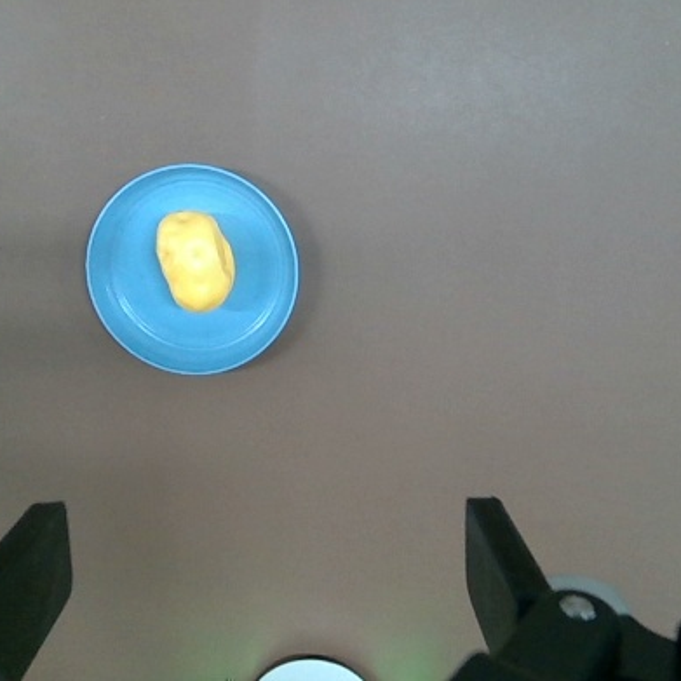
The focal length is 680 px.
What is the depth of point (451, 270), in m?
0.637
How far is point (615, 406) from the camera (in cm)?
65.4
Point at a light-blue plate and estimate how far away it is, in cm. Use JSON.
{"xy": [178, 340], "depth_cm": 64.9}
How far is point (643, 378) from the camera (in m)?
0.648
